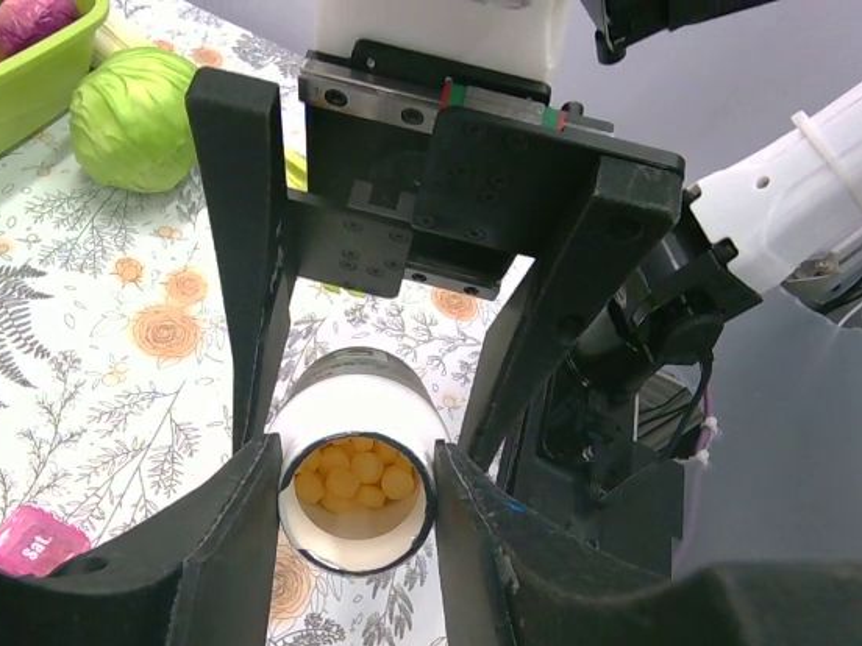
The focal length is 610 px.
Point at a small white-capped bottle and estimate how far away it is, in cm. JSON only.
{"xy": [356, 425], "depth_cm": 14.1}
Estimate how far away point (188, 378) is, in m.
0.38
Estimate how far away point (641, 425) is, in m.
0.47
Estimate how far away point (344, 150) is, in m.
0.18
